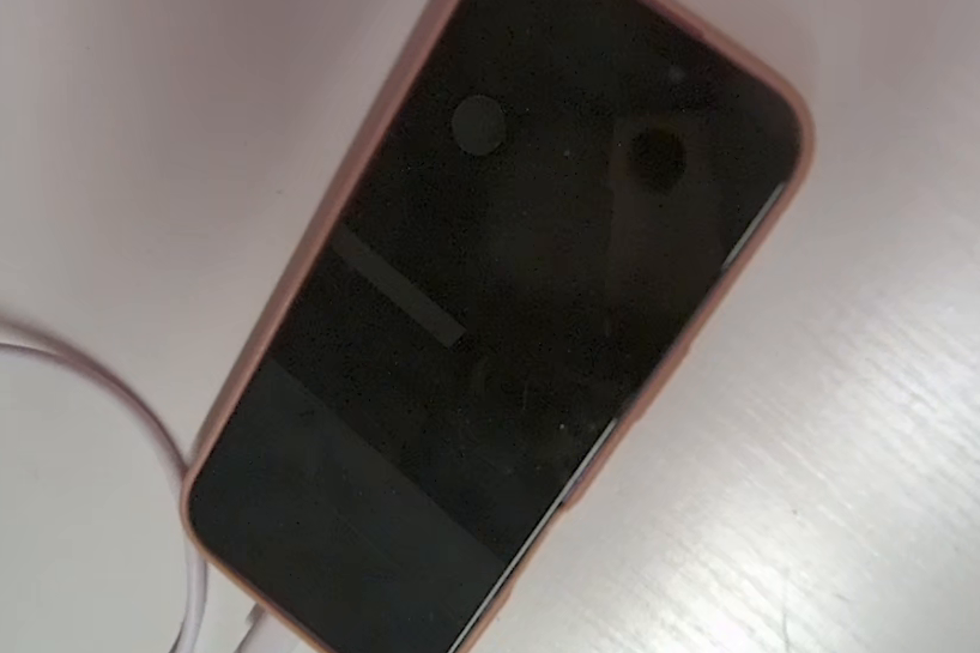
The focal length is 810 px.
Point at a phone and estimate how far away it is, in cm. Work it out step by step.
Location: (576, 161)
Edge pixels: (260, 600), (671, 7)
Size in the image = √((671 - 260)² + (600 - 7)²) = 722 px
Actual size ≈ 15.0 cm
Depth = focal length · actual size / size in the image = 810 · 15.0 / 722 = 16.8 cm
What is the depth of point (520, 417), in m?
0.17
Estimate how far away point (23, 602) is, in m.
0.22
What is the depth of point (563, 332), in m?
0.17
